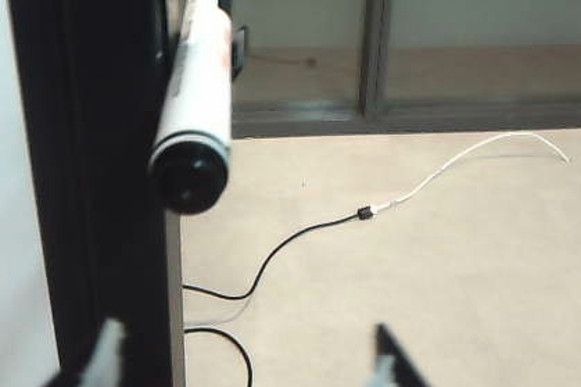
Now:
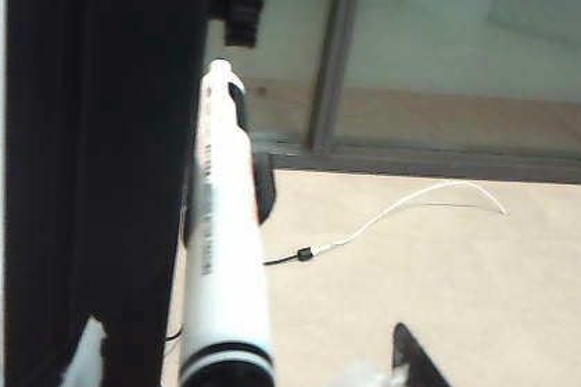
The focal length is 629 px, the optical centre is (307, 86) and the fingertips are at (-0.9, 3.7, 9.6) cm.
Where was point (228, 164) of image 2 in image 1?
[205, 32]
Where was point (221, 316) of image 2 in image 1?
[186, 118]
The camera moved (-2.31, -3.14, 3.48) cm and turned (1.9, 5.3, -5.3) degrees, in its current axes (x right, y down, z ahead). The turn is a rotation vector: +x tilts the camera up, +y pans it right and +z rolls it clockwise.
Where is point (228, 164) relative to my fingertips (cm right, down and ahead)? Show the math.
Same point in image 1: (205, 32)
Lens distortion: small
Corrected for the turn = (205, 32) rotated by (-1.9, -5.3, 5.3) degrees = (149, 40)
Parallax in y = 40 - 164 = -124 px
Pixels from centre = 40 - 86 = -46 px
Depth = (focal length * move down - pixels from centre * move ahead) / parallax = (629 * (-3.14) - (-46) * 3.48) / (-124) = (-1975.06 - (-160.08)) / (-124) = -1814.98 / (-124) = 14.6 cm
Right of the camera = (x - centre x) * depth / focal length = (228 - 307) * 14.6 / 629 = -1.8 cm
Down from the camera = (y - centre y) * depth / focal length = (164 - 86) * 14.6 / 629 = 1.8 cm
From the fingertips = (right, down, depth) - fingertips = (-1.8, 1.8, 14.6) - (-0.9, 3.7, 9.6) = (-0.9, -1.9, 5.0) cm
Would the fingertips close on that exact spot? no
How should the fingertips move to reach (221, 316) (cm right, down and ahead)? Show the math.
Same point in image 1: (186, 118)
Lens distortion: small
Corrected for the turn = (186, 118) rotated by (-1.9, -5.3, 5.3) degrees = (121, 126)
Parallax in y = 126 - 316 = -190 px
Pixels from centre = 126 - 86 = 40 px
Depth = (focal length * move down - pixels from centre * move ahead) / parallax = (629 * (-3.14) - 40 * 3.48) / (-190) = (-1975.06 - 139.2) / (-190) = -2114.26 / (-190) = 11.1 cm
Right of the camera = (x - centre x) * depth / focal length = (221 - 307) * 11.1 / 629 = -1.5 cm
Down from the camera = (y - centre y) * depth / focal length = (316 - 86) * 11.1 / 629 = 4.1 cm
From the fingertips = (right, down, depth) - fingertips = (-1.5, 4.1, 11.1) - (-0.9, 3.7, 9.6) = (-0.6, 0.4, 1.5) cm
Would the fingertips close on that exact spot? maybe
